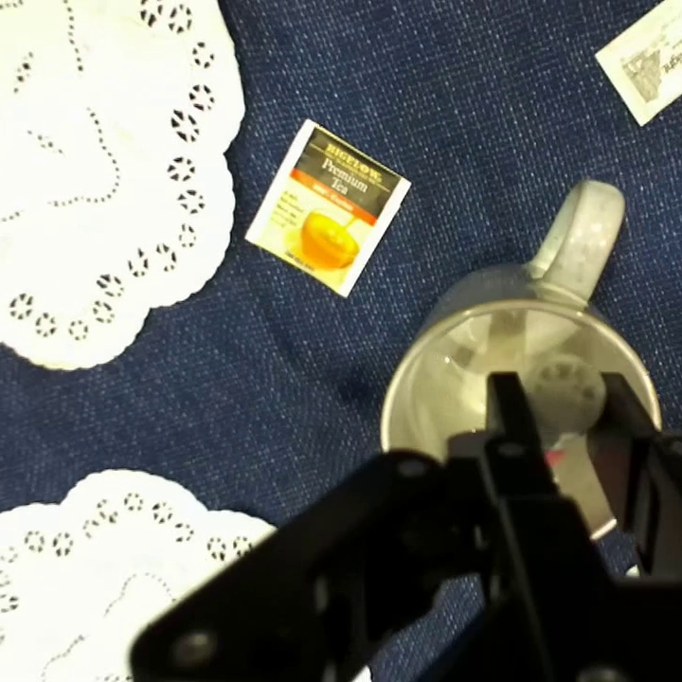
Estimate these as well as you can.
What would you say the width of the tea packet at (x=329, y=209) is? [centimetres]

5.7 cm

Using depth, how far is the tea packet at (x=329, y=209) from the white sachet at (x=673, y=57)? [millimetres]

167 mm

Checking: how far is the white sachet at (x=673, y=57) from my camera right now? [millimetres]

303 mm

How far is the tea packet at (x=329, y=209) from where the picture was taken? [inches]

12.9 in

